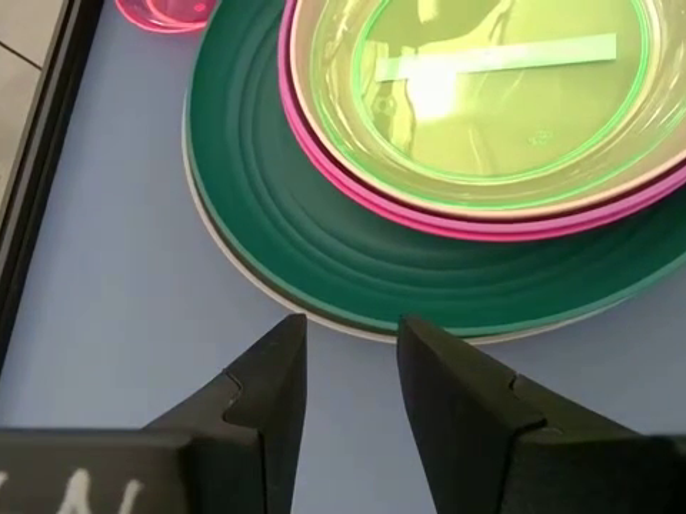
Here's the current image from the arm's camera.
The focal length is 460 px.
[request] How far is it, along the gripper's heading, from the fingertips to the wide dark green plate at (277, 214)? A rough figure will do.
[reply] 12 centimetres or so.
[request] How far is it, along the gripper's heading, from the fingertips to the translucent green plate at (495, 86)? A rough figure will do.
[reply] 12 centimetres or so.
[request] How should I move — left/right, up/down — so the gripper aims at the translucent green plate at (495, 86)? A rough figure will do.
[reply] The offset is 7 centimetres to the right and 6 centimetres up.
[request] Is the gripper lined up with the wide dark green plate at (277, 214) to within 4 centimetres? Answer yes or no.
[reply] Yes
